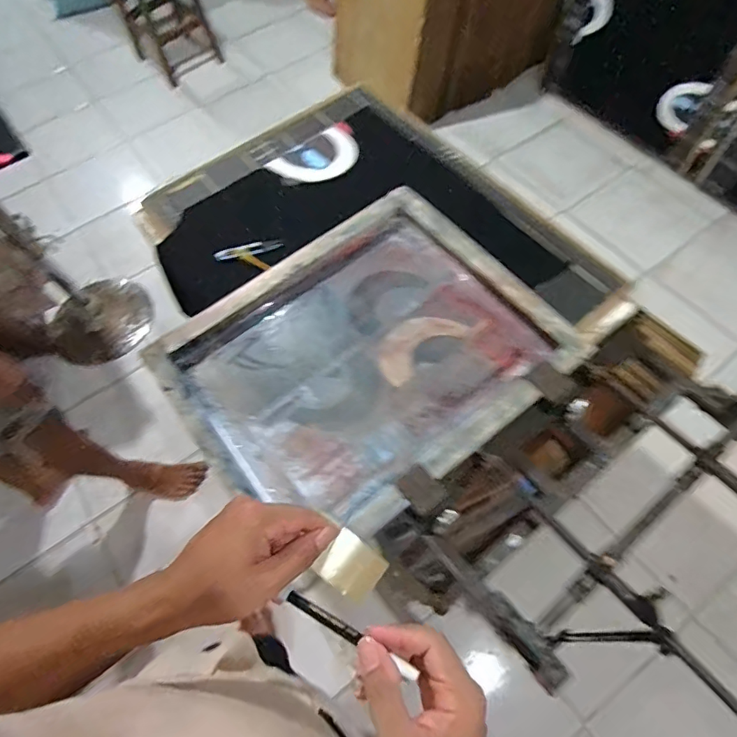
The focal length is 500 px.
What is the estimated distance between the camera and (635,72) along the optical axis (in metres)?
2.13

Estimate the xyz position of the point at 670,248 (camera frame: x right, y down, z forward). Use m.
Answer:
(1.177, -0.466, 1.938)

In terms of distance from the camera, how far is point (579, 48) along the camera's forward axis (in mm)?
2167

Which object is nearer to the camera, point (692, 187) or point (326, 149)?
point (326, 149)

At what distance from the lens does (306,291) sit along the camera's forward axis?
2.933 feet

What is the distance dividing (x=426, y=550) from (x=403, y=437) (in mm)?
568

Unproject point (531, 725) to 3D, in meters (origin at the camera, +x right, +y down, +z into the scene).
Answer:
(0.390, 0.853, 1.189)

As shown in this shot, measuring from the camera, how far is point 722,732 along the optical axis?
1262 mm

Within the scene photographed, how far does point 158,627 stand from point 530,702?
1195 millimetres

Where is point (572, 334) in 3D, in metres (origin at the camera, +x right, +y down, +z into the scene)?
(0.327, -0.055, 0.795)

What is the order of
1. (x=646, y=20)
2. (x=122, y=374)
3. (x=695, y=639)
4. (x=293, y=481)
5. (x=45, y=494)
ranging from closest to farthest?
(x=293, y=481) → (x=695, y=639) → (x=45, y=494) → (x=122, y=374) → (x=646, y=20)

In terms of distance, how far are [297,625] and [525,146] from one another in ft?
6.82

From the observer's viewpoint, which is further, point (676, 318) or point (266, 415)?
point (676, 318)

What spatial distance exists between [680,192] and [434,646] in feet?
7.54

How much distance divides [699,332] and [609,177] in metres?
0.74

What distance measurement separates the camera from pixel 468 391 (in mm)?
795

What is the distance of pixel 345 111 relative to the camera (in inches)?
43.92

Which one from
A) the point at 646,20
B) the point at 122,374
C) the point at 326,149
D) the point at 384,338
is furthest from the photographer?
the point at 646,20

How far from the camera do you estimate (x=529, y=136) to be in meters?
2.24

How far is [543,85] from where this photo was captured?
91.80 inches

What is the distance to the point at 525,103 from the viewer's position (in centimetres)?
232.5

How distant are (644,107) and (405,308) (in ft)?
6.62

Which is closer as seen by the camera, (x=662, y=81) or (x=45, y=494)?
(x=45, y=494)
